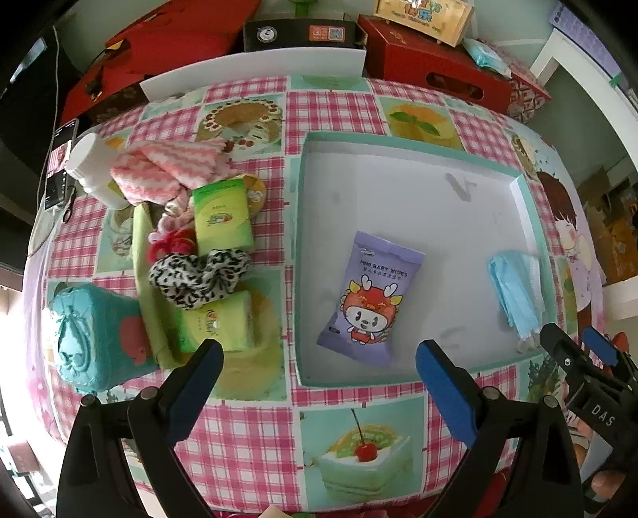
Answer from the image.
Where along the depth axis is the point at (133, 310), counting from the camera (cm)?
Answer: Its depth is about 16.5 cm.
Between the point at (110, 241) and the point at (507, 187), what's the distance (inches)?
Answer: Approximately 20.4 in.
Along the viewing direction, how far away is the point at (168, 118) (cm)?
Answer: The depth is 25.4 cm.
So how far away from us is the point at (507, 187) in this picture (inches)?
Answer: That's 9.8 in.
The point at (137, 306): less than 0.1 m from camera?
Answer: no
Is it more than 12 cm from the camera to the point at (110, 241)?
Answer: yes
